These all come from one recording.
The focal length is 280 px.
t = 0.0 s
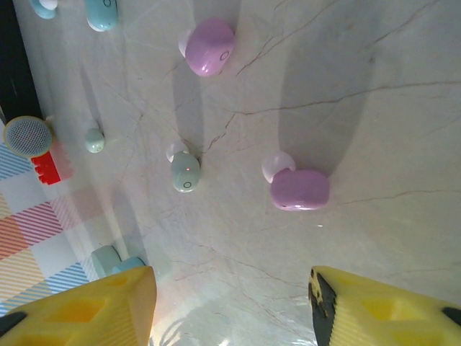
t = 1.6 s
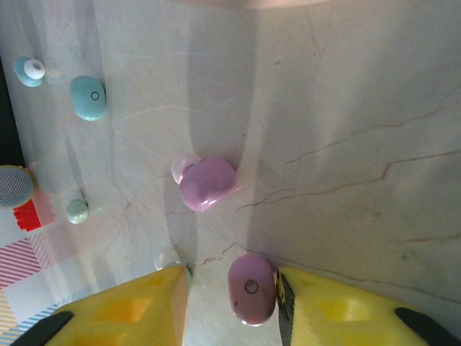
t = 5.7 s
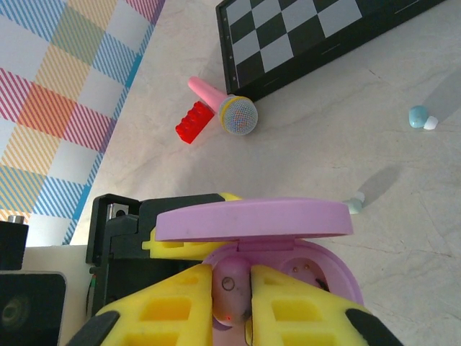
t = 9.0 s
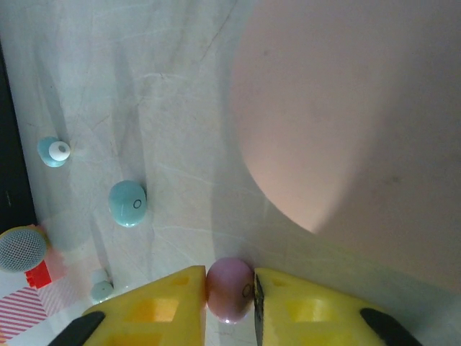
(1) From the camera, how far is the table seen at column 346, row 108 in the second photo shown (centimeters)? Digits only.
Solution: 6.2
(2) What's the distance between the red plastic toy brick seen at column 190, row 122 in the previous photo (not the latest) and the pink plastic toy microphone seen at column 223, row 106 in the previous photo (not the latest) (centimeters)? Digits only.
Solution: 9.3
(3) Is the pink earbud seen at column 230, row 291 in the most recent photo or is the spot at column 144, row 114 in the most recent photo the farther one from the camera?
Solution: spot at column 144, row 114 in the most recent photo
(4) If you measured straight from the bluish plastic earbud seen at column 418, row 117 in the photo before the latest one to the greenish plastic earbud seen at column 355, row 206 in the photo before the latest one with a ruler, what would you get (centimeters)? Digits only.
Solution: 10.2
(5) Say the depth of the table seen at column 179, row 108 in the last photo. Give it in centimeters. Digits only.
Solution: 9.6
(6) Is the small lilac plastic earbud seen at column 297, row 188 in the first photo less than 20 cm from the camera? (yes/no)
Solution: yes
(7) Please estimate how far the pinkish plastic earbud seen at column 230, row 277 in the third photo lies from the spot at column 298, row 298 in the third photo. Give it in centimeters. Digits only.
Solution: 2.3
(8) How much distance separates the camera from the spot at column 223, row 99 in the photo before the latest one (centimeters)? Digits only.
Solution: 39.7
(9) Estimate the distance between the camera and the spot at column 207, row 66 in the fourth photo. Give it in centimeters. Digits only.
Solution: 8.1
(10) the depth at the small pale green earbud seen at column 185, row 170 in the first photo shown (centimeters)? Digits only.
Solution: 14.5
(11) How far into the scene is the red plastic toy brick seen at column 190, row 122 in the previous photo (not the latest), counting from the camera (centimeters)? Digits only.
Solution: 44.8
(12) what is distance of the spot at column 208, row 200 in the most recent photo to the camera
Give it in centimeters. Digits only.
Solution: 9.9
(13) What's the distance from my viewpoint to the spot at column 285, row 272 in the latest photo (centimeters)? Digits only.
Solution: 8.3
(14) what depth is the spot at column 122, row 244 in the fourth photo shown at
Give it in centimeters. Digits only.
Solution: 16.8
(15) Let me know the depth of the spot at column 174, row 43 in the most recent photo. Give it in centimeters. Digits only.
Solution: 8.8
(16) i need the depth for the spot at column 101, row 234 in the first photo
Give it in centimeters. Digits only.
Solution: 39.2
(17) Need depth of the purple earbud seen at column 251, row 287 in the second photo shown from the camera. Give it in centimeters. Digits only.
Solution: 8.7
